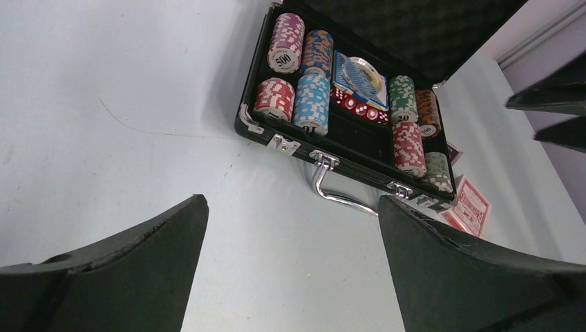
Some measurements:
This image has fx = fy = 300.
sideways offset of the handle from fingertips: 0.035m right
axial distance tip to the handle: 0.117m
